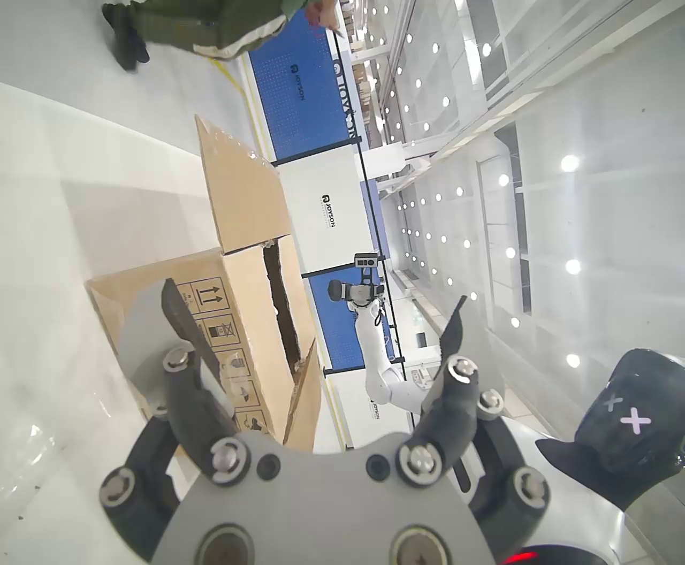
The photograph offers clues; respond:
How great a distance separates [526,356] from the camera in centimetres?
508.5

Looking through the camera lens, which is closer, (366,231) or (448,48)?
(366,231)

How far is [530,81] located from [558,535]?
16.945 ft

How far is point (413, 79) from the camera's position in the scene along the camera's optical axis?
5.829 m

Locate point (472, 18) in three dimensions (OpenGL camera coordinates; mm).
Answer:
(2523, 4679, -4033)

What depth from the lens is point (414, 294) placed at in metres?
7.153

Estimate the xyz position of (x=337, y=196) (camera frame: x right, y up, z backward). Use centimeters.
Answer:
(12.4, 106.6, -299.3)

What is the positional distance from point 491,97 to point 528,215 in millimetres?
2171

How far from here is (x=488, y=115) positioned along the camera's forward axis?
4101 millimetres

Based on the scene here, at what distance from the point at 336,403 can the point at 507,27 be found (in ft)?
20.711

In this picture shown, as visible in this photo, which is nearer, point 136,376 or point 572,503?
point 136,376

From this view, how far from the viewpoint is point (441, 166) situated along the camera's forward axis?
6268mm

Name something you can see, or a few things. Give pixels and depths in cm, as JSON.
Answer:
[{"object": "box", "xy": [235, 300], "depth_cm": 24.3}]

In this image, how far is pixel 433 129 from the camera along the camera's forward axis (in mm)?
5797

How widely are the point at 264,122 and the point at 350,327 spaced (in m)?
2.731

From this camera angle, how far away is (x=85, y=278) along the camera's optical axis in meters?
0.253

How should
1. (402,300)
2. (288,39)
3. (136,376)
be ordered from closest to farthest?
(136,376), (288,39), (402,300)

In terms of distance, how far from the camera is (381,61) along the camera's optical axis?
19.720 feet
